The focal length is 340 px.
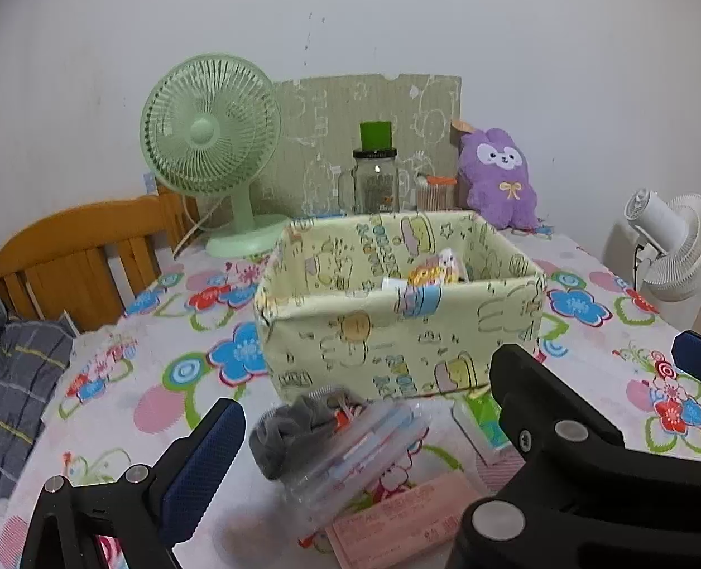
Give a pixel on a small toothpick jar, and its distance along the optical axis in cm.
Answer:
[437, 193], 59.1 cm

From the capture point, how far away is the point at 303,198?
684 mm

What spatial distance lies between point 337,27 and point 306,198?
36.0 centimetres

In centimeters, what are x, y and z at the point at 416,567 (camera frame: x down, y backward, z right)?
(15.1, -13.5, 3.1)

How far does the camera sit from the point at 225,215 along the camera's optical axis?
0.679 m

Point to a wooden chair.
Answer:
(80, 260)

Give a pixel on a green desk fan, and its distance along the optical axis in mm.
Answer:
(214, 148), 418 mm

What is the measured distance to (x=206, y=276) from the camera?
18.98 inches

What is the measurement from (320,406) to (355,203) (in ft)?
1.351

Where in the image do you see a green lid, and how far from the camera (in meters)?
(377, 136), 0.508 meters

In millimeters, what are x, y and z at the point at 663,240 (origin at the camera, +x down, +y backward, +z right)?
(-113, -524, 693)

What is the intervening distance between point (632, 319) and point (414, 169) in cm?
49.2

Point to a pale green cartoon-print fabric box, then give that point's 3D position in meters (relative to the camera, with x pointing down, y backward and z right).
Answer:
(403, 338), at (0.035, -0.216, 0.034)

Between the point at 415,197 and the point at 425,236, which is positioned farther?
the point at 415,197

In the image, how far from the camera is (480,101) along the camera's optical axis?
0.586 meters

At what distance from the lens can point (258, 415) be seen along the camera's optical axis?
0.247m

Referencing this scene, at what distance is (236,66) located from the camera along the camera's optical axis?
14.84 inches

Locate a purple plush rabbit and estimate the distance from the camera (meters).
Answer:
[498,180], 0.540 meters

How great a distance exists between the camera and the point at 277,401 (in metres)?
0.259

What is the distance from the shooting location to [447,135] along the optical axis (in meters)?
0.623

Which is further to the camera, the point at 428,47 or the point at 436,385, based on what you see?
the point at 428,47

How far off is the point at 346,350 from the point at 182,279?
373 millimetres

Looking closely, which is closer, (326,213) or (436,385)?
(436,385)
